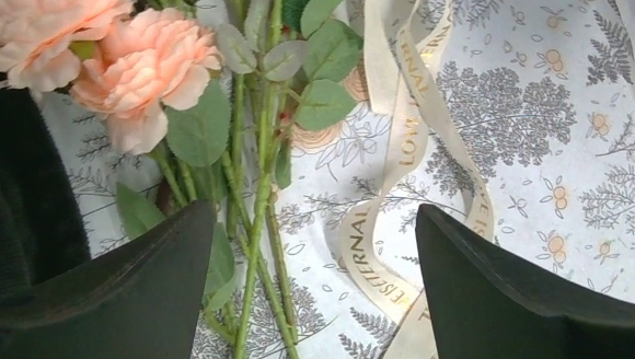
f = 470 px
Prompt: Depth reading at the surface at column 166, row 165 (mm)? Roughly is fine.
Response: 253

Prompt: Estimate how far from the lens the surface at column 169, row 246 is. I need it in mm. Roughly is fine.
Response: 107

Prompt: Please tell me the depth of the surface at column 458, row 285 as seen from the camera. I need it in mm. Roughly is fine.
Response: 106

